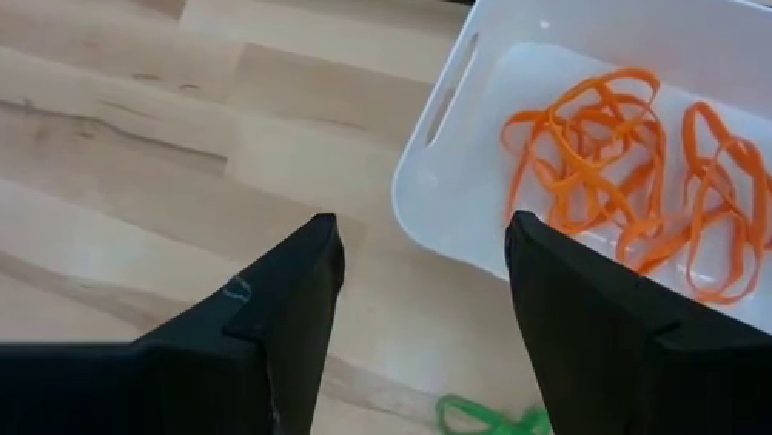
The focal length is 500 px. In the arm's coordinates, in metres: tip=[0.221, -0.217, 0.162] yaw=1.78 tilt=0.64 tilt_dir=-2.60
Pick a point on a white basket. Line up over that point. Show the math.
White basket: at (577, 16)
Going straight down, the gripper lands at: (479, 263)
Error right in the image ≈ 0.056 m
Error up in the image ≈ 0.117 m
Image right, in the arm's axes = (cos(yaw), sin(yaw)) = (cos(1.78), sin(1.78)) = (-0.208, 0.978)
Image up, in the arm's axes = (-sin(yaw), cos(yaw)) = (-0.978, -0.208)
Move = error right * image right + error up * image up = 0.056 * (-0.208, 0.978) + 0.117 * (-0.978, -0.208) = (-0.126, 0.030) m
Target = tip + move = (0.221, -0.217) + (-0.126, 0.030) = (0.095, -0.187) m
Distance to move = sqrt((-0.126)^2 + 0.030^2) = 0.130 m
Lined up to begin with (within 0.02 m)? 0.130 >= 0.02, so no
